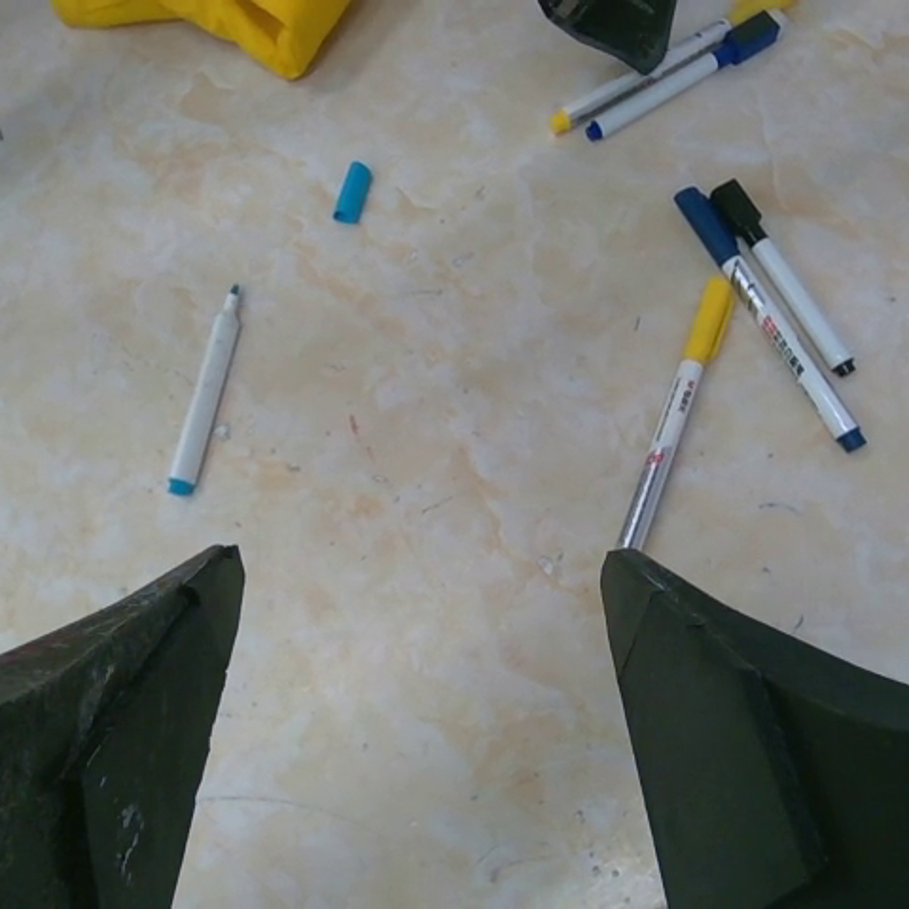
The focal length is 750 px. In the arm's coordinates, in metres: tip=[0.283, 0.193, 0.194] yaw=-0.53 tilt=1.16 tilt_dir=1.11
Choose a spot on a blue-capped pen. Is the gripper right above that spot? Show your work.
Blue-capped pen: pixel (784, 347)
Spot straight below the gripper: (493, 624)
Offset right in the image ≈ 0.131 m
Offset up in the image ≈ 0.115 m
Image right, in the arm's axes = (cos(yaw), sin(yaw)) = (cos(-0.53), sin(-0.53)) = (0.863, -0.506)
Image up, in the arm's axes = (-sin(yaw), cos(yaw)) = (0.506, 0.863)
Move = offset right * image right + offset up * image up = 0.131 * (0.863, -0.506) + 0.115 * (0.506, 0.863) = (0.171, 0.033) m
New position = tip + move = (0.283, 0.193) + (0.171, 0.033) = (0.454, 0.226) m
Length of the move = sqrt(0.171^2 + 0.033^2) = 0.174 m
Lined up (within 0.02 m)? 0.174 >= 0.02, so no
